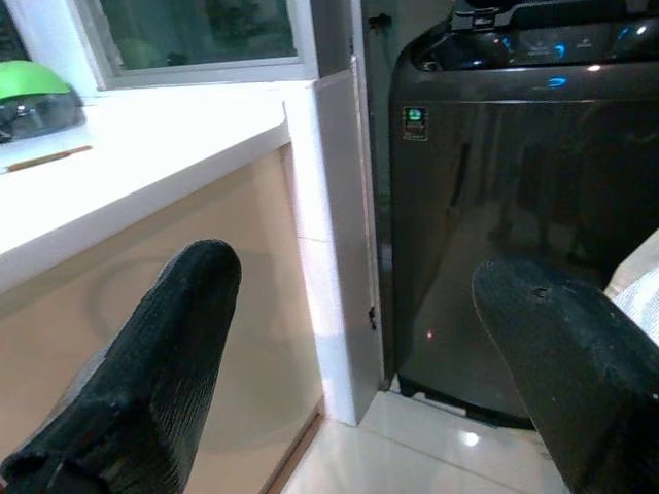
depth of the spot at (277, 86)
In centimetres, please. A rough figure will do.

approx. 62 cm

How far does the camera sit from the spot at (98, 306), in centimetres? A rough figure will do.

approx. 44 cm

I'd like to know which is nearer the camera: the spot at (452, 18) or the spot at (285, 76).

the spot at (285, 76)

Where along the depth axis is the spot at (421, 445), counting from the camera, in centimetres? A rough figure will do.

approx. 90 cm

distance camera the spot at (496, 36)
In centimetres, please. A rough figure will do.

approx. 82 cm

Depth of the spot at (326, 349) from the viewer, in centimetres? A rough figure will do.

approx. 85 cm

